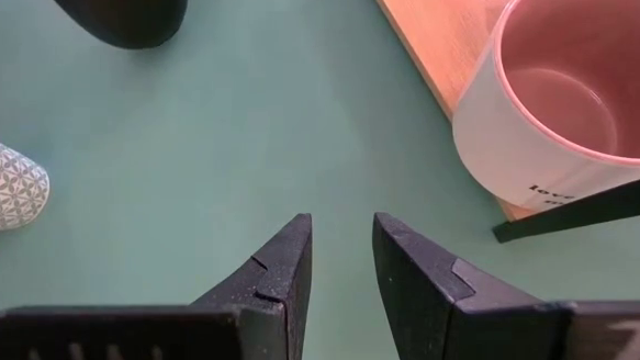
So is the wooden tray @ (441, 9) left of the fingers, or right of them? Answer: right
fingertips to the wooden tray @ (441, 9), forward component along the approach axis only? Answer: about 0.203 m
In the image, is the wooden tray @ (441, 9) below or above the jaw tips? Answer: above
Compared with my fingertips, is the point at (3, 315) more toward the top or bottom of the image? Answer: bottom
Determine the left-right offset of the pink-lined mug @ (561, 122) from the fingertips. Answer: right: 0.138 m
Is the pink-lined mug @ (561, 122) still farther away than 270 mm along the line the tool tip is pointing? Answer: no
